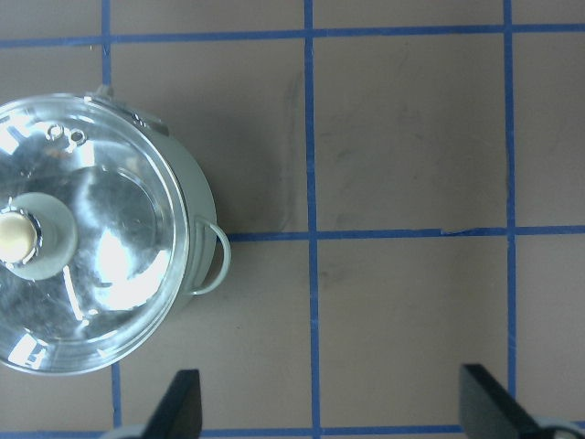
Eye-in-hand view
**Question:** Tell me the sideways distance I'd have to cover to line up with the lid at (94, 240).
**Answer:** Left 191 millimeters

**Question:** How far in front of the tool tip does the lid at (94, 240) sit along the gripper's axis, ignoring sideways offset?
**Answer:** 221 millimeters

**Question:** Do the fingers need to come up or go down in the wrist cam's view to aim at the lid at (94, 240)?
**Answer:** Up

